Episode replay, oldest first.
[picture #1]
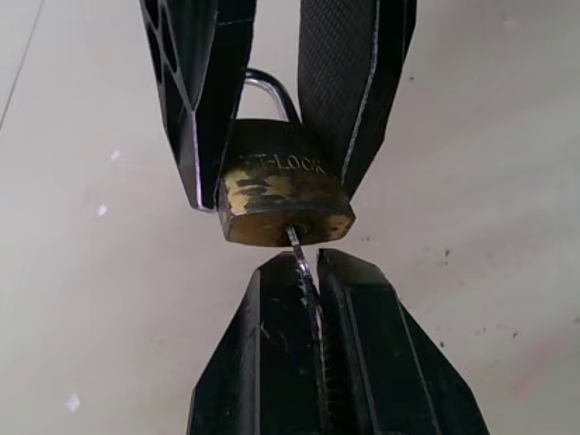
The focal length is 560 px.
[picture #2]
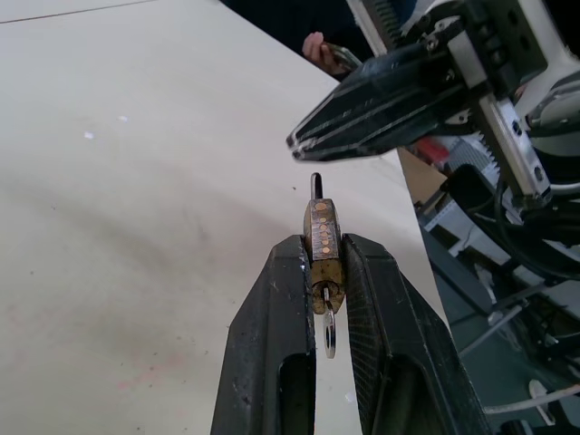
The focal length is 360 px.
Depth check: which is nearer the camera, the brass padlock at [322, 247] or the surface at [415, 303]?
The surface at [415, 303], by the look of it.
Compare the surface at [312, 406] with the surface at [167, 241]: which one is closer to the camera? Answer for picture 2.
The surface at [312, 406] is the nearer one.
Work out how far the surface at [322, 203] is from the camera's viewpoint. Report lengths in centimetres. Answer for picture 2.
The depth is 10.7 cm.
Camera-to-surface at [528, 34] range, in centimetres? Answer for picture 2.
The camera is 12.0 cm from the surface at [528, 34].
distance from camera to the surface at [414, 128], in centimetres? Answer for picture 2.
The surface at [414, 128] sits about 12.6 cm away.
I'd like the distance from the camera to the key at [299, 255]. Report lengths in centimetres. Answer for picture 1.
Somewhere near 9.2 cm.
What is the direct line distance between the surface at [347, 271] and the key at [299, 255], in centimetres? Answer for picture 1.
Looks like 1.2 cm.
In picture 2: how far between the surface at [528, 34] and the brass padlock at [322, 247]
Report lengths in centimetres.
Just about 10.5 cm.
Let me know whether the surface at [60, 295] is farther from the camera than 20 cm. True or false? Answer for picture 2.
False.
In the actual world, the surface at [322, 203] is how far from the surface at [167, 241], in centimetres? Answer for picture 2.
Approximately 11.0 cm.
